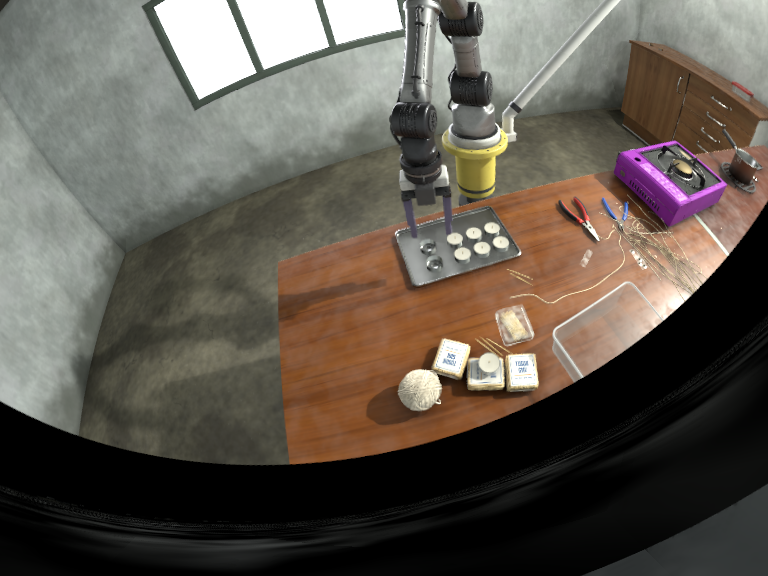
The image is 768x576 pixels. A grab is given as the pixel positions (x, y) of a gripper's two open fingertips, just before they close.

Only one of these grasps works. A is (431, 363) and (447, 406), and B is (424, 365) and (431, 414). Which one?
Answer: B

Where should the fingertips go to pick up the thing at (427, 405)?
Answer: [[395, 399], [444, 382]]

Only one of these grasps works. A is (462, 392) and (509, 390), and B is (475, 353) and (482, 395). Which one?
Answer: B

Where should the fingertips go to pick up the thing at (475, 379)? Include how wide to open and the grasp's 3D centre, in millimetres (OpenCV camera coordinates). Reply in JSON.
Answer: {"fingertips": [[462, 373], [508, 372]], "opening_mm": 85, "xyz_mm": [182, 152, 559]}

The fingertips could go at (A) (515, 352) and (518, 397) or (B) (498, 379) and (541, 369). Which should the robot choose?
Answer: A

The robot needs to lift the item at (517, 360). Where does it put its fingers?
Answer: [[513, 352], [527, 396]]

